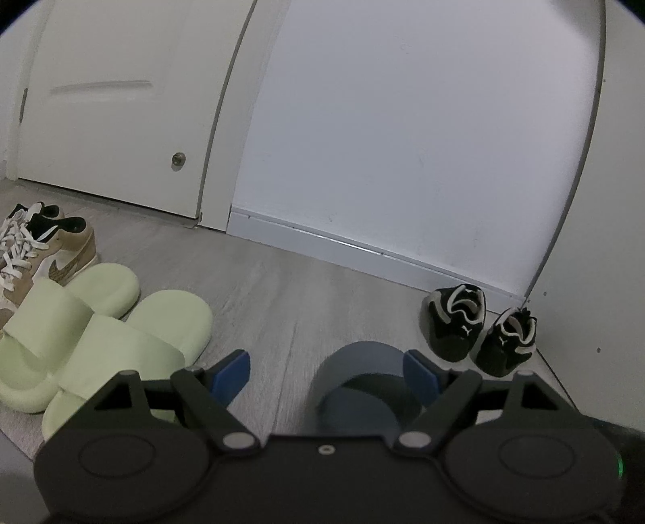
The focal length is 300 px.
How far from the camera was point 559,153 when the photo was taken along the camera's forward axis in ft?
1.62

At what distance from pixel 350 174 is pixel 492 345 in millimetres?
398

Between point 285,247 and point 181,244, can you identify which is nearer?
point 181,244

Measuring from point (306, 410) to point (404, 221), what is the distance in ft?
1.42

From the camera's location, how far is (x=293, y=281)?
1.682ft

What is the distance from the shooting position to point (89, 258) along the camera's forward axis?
32.6 centimetres

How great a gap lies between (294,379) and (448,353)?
9.73 inches

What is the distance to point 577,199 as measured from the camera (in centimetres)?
50.2

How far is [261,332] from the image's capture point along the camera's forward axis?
1.227 feet

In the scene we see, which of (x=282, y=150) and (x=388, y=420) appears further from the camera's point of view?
(x=282, y=150)

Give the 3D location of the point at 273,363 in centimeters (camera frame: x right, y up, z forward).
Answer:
(-6.4, -9.8, 33.3)

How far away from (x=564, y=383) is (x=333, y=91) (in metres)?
0.72

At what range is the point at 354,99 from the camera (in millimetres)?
490

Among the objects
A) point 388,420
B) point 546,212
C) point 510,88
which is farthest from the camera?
point 546,212

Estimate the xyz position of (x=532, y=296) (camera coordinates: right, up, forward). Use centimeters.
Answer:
(49.9, -4.4, 61.8)

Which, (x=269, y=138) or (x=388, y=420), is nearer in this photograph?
(x=388, y=420)

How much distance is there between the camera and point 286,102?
0.49 meters

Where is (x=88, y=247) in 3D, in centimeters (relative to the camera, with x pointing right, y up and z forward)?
(-33.7, 4.3, 31.9)

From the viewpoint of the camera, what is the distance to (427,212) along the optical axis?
1.911 ft

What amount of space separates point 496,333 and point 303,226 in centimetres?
41.4

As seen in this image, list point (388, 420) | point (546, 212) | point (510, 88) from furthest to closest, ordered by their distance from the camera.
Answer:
point (546, 212)
point (510, 88)
point (388, 420)

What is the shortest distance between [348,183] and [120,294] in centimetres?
44.2

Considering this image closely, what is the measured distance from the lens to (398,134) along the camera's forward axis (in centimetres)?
51.6
